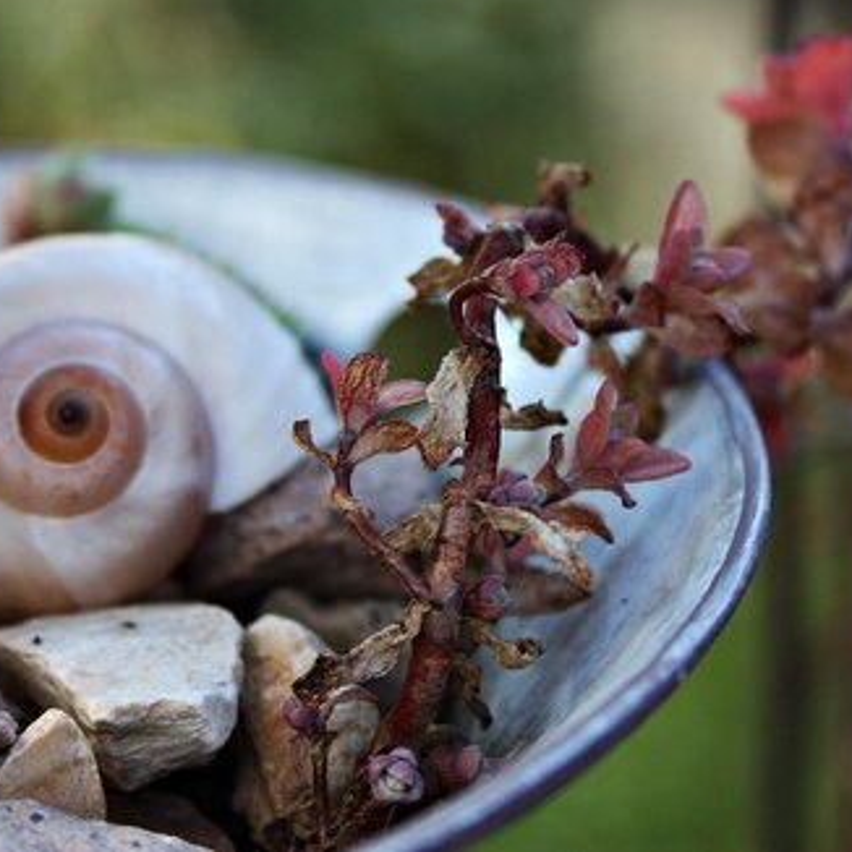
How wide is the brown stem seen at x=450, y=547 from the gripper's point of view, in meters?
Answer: 0.004 meters
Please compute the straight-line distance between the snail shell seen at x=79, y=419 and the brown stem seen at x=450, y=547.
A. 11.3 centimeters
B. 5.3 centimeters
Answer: B
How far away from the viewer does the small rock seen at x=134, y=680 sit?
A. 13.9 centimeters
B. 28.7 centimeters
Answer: B
